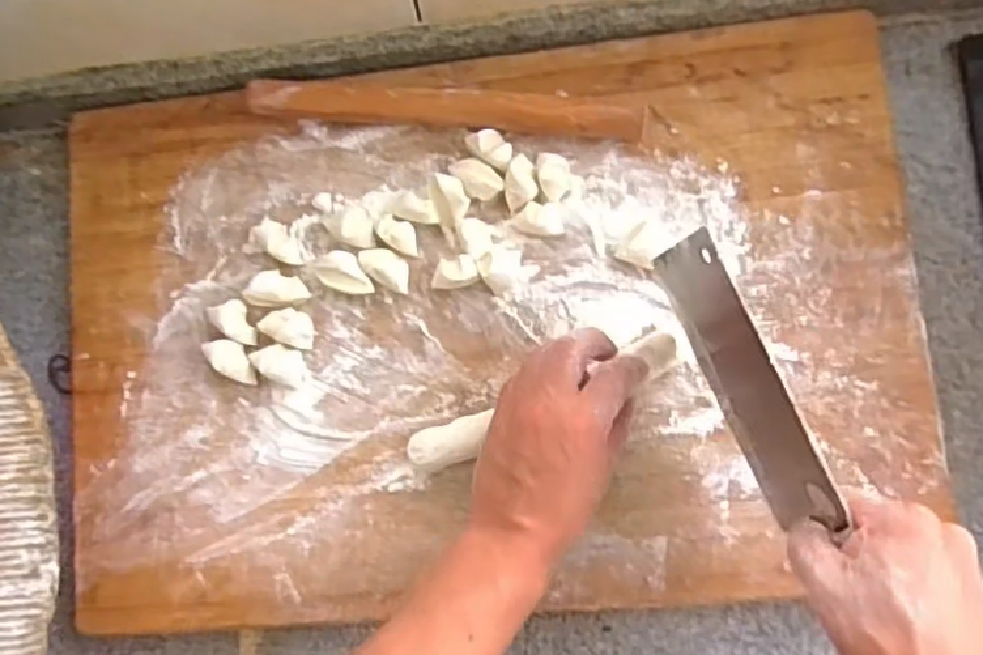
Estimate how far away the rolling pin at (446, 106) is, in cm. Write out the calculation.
Endpoints: (243, 94), (649, 121)
Real span ≈ 28.9 cm
Span in the image = √((649 − 243)² + (121 − 94)²) = 407 px
Focal length ≈ 810 px
Depth = focal length × real span ÷ span in the image = 810 × 28.9 ÷ 407 = 57.5 cm
